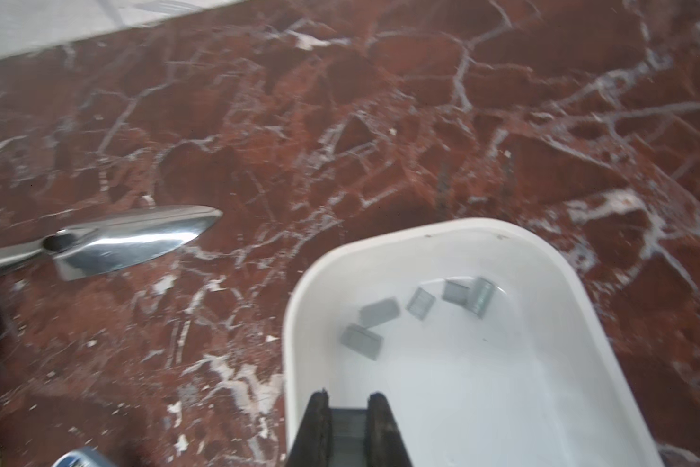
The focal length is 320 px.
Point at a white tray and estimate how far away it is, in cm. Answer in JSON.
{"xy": [518, 415], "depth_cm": 20.0}
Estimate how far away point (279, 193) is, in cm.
30.7
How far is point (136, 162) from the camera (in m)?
0.36
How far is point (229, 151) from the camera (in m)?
0.34
